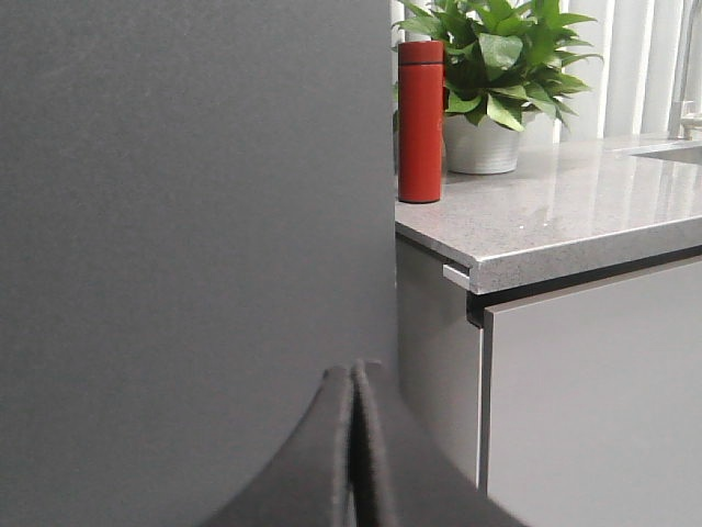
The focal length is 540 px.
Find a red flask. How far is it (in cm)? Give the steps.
Position in the image: (420, 121)
Endpoints: (399, 122), (442, 122)
Size in pixels = 442 - 399 = 43 px
True size ≈ 6.6 cm
Distance from the camera = focal length * true size / size in pixels = 540 * 6.6 / 43 = 82.9 cm
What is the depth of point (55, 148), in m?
0.37
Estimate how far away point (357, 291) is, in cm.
58.8
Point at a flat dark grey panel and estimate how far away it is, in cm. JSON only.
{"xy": [187, 220], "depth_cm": 45.4}
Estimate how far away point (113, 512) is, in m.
0.48
